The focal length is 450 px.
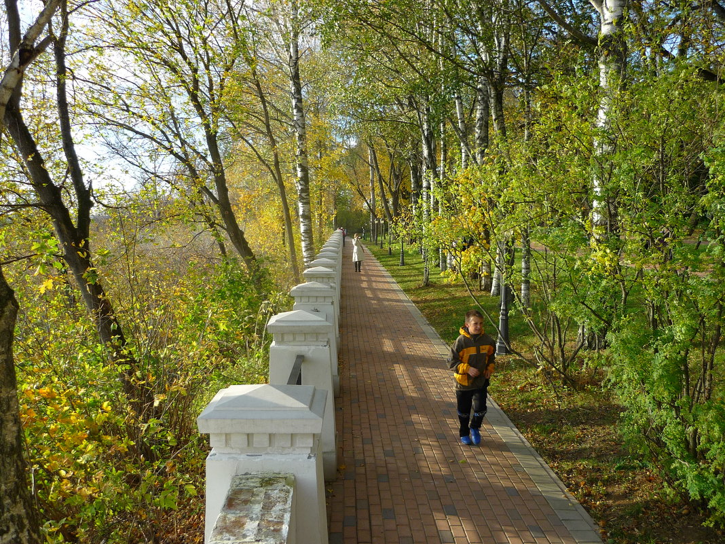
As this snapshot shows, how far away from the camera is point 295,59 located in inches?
478

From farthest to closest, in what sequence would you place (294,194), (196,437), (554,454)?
(294,194) → (554,454) → (196,437)

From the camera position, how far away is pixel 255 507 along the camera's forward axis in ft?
6.69

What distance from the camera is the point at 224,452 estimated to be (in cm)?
233

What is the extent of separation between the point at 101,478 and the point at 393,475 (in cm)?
260

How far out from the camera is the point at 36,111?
7.20 metres

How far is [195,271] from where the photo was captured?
8.41 metres

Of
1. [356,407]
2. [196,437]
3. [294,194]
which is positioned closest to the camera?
[196,437]

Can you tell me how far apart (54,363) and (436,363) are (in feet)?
19.2

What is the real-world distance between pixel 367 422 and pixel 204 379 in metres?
2.29

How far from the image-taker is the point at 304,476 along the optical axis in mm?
2316

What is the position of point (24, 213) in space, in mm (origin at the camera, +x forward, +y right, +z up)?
(7066, -5270, 909)

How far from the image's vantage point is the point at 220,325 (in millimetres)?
6078

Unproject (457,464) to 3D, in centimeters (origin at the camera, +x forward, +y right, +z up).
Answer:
(472, 99, -201)

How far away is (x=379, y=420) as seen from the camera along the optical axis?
227 inches

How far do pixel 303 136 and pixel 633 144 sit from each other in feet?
29.8

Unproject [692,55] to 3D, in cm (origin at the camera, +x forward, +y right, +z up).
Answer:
(469, 341, 224)

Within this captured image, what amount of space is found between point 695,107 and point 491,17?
785cm

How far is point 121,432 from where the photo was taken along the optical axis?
14.4ft

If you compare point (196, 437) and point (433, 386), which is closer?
point (196, 437)

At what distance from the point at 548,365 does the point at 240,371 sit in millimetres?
4457

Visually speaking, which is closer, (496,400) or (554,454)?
(554,454)

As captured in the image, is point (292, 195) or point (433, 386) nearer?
point (433, 386)
